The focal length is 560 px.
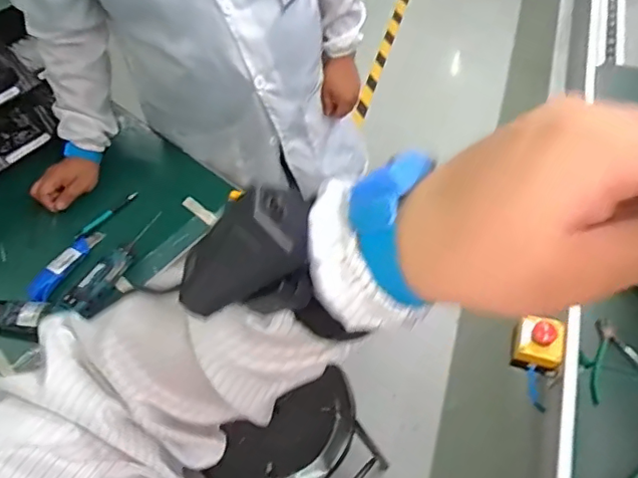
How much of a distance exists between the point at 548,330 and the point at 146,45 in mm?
804

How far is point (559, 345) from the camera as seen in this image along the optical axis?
0.938 metres

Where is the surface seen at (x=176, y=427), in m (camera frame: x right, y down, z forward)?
(-0.078, 0.102, 0.307)

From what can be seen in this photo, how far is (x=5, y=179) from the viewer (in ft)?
3.251

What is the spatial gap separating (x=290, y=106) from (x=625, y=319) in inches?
25.85

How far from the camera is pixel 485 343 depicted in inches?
59.19

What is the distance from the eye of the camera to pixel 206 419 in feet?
1.009

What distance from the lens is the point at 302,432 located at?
1060 mm

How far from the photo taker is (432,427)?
1.421 metres

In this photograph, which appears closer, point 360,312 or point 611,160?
point 611,160

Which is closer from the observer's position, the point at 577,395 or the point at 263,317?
the point at 263,317

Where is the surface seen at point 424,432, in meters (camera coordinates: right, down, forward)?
(0.266, 0.485, 1.414)

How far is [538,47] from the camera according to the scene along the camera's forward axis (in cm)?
236.6

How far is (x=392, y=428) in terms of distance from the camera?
1.421 m

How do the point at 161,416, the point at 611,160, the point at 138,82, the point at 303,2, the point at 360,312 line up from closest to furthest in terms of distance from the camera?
1. the point at 611,160
2. the point at 360,312
3. the point at 161,416
4. the point at 303,2
5. the point at 138,82

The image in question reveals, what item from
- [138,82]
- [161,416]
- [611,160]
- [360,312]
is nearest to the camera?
[611,160]

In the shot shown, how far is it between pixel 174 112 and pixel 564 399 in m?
0.803

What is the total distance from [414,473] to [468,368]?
0.310 meters

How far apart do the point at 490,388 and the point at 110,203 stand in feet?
3.361

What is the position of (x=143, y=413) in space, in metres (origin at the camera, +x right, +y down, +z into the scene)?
(-0.090, 0.090, 0.291)

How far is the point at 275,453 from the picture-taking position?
1.049 meters

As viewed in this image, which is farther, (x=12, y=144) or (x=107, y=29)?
(x=12, y=144)

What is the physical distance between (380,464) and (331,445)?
1.247 feet
